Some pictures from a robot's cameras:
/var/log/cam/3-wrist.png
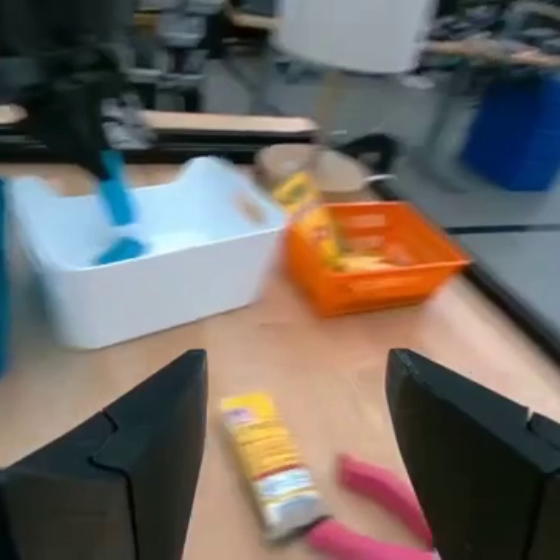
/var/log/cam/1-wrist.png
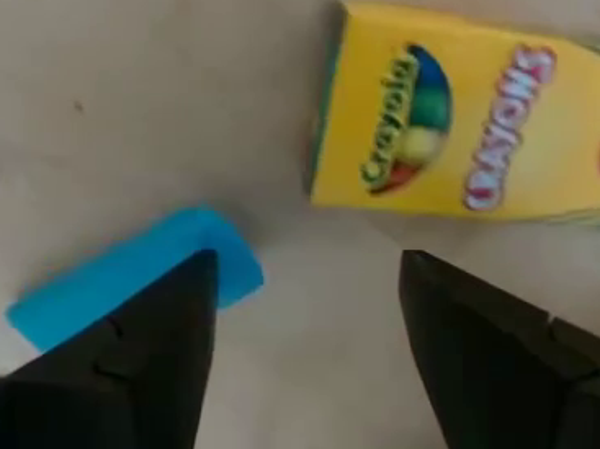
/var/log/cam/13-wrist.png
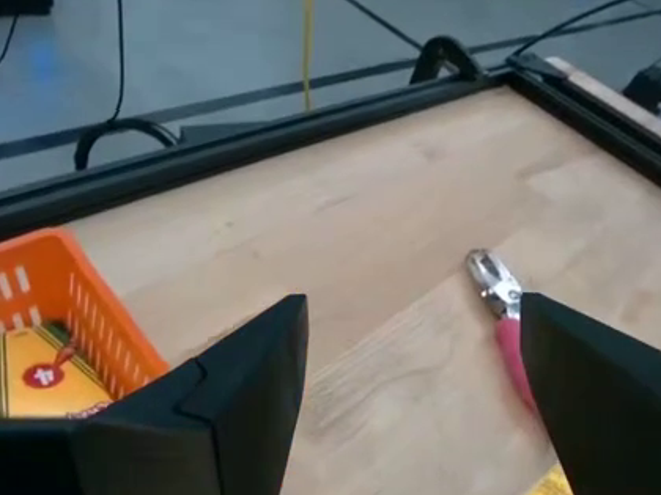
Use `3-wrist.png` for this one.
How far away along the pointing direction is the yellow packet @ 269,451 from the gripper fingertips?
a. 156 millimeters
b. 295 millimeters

a

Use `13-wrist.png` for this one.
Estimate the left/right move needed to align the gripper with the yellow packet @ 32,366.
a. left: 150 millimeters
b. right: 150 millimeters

a

